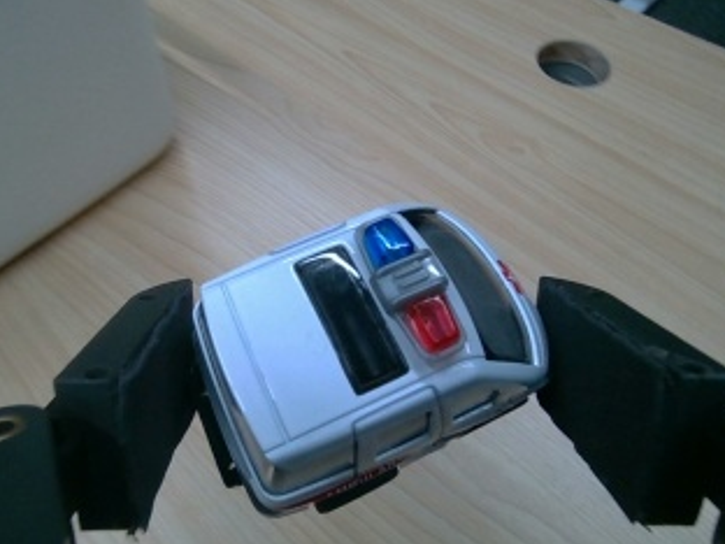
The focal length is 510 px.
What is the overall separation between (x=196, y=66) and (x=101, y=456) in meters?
0.325

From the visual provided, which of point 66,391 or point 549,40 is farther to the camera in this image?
point 549,40

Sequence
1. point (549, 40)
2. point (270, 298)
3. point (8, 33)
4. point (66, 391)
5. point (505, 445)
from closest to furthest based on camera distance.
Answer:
point (66, 391) → point (270, 298) → point (8, 33) → point (505, 445) → point (549, 40)

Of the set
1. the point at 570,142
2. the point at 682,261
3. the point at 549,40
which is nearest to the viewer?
the point at 682,261

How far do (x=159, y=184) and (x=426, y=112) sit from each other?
17.1 cm

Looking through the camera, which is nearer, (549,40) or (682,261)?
(682,261)

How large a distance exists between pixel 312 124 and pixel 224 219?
8.8 centimetres

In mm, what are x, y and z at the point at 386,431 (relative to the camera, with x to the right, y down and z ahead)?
(4, 25, 79)

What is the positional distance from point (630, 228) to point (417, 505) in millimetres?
191

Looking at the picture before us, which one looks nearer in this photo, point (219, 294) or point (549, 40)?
point (219, 294)

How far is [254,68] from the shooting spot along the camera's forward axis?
1.101ft

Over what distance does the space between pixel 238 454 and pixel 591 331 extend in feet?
0.195

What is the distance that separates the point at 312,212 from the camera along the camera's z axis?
278mm

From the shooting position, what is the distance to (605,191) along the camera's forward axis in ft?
0.992

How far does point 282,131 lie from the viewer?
308 mm

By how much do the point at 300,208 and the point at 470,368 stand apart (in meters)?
0.211

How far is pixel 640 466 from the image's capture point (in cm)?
7.4

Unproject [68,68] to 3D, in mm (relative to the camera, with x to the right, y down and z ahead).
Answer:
(-124, -86, 201)

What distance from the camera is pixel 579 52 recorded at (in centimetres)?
36.9

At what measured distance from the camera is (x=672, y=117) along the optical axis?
1.111 feet

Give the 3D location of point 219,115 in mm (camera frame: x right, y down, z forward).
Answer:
(-90, -99, 311)

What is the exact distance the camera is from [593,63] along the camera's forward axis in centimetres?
36.3

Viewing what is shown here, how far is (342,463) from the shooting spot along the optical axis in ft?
0.260
